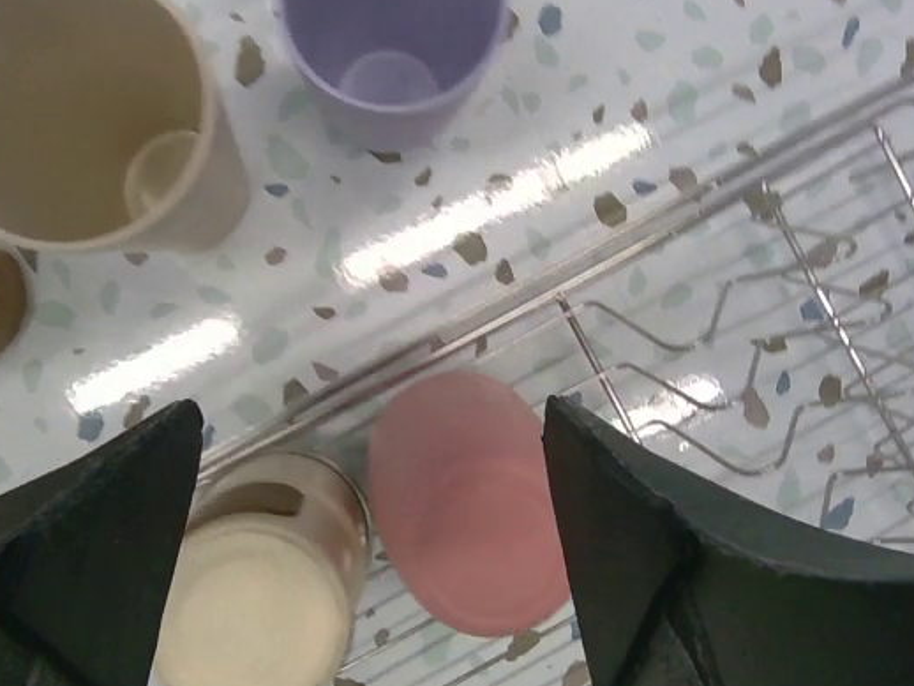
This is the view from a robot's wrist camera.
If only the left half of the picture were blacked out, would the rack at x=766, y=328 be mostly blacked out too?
no
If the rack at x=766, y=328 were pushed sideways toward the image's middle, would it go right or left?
left
